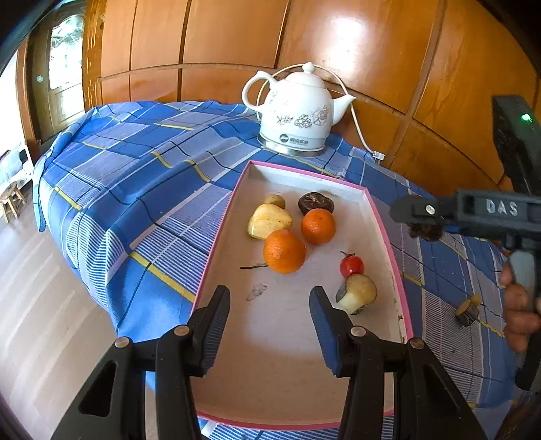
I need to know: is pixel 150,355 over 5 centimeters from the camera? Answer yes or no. Yes.
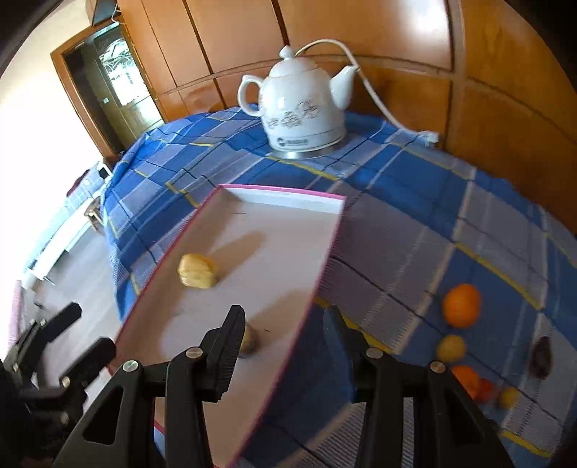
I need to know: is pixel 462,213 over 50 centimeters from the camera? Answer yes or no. No.
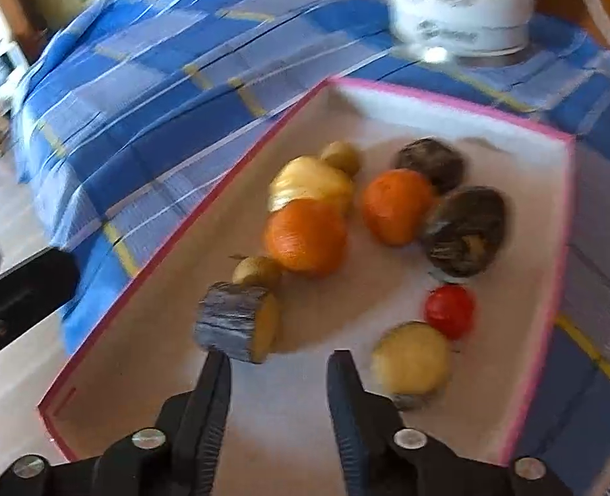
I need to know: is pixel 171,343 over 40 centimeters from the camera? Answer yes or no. No.
